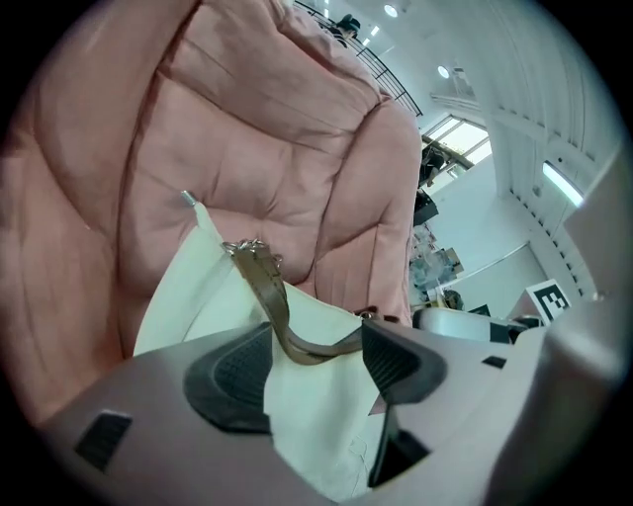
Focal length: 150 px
Q1. How far back from the lens is the surface at [437, 141], in inches? Round it. Number only.
A1. 124

Q2. How far back from the lens is the surface at [396, 150], in inches? Round it. Number only.
A2. 10

Q3. How far back from the lens is the surface at [253, 135], in inches? Round it. Number only.
A3. 7

Q4. How far back from the lens is the surface at [318, 190], in inches? Round it. Number only.
A4. 11

Q5. How far back from the lens is the surface at [419, 273], in inches? Round it. Number only.
A5. 97

